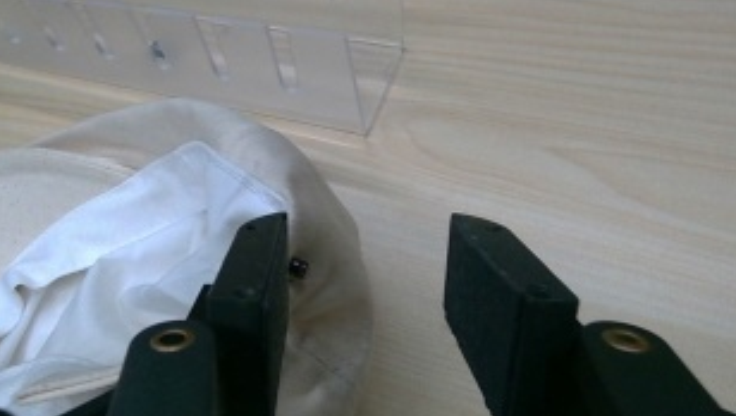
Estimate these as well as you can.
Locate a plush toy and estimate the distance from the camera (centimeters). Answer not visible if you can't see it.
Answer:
not visible
